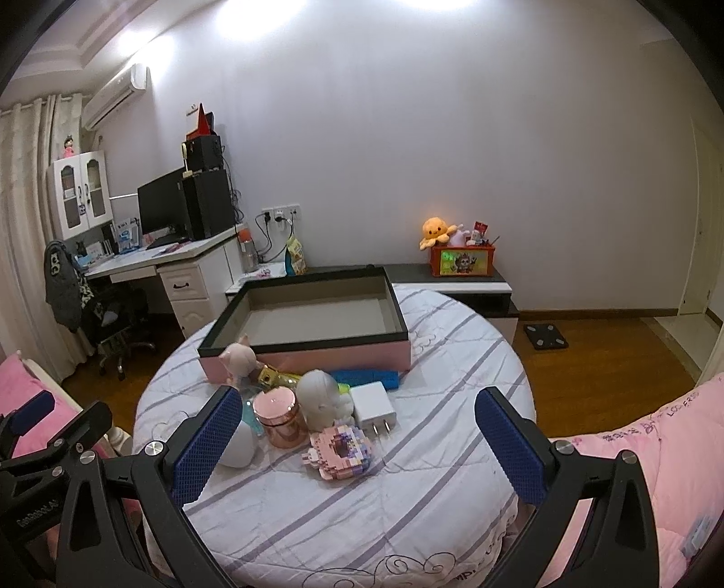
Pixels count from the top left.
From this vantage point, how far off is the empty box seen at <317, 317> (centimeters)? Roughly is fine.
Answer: I'd say 48 cm.
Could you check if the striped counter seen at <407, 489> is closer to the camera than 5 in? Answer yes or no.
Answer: no
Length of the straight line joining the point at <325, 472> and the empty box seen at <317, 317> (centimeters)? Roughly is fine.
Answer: That's roughly 30 cm.
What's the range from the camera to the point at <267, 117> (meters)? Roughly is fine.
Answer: Its depth is about 1.25 m.
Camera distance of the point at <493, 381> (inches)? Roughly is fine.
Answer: 12 in from the camera.
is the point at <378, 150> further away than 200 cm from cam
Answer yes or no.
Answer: no
